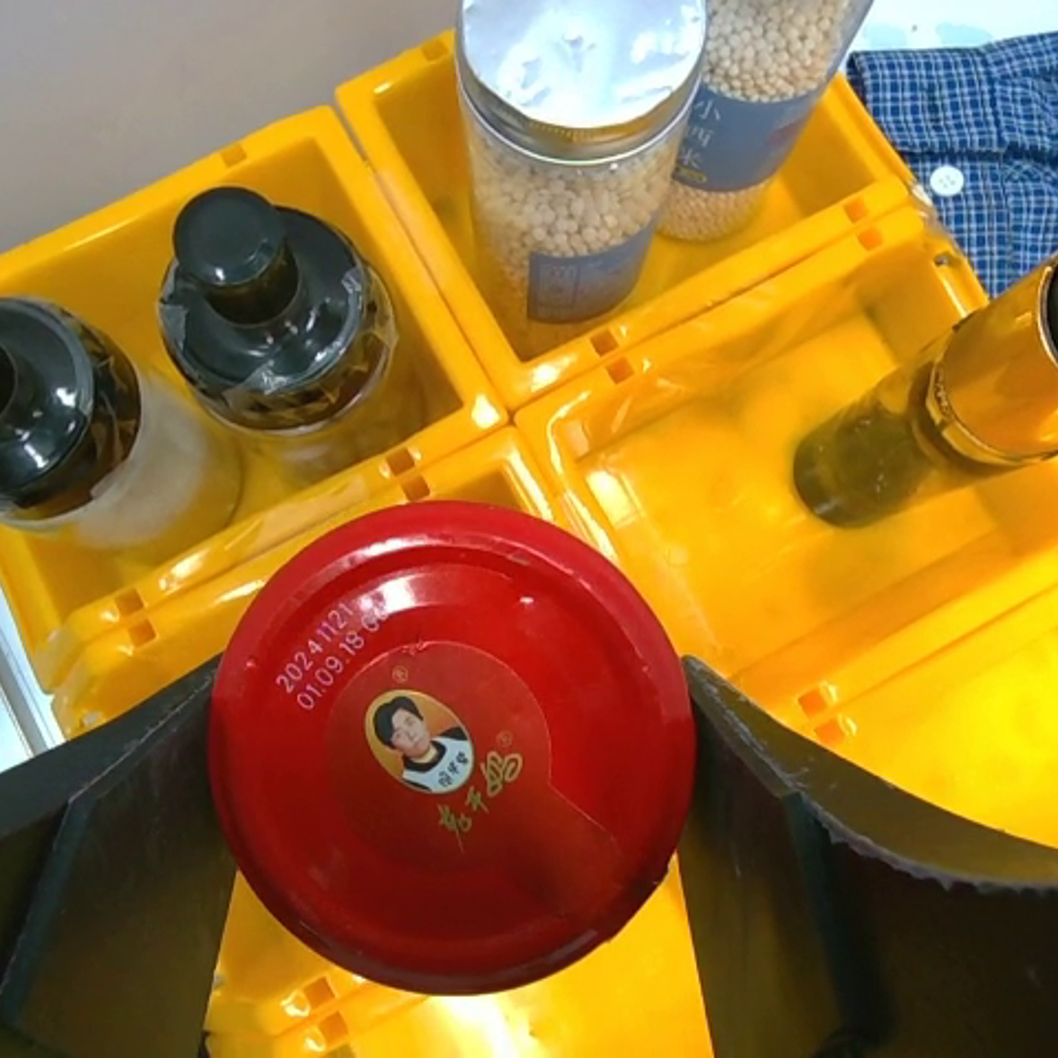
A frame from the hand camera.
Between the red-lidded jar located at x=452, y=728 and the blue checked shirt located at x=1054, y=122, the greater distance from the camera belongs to the blue checked shirt.
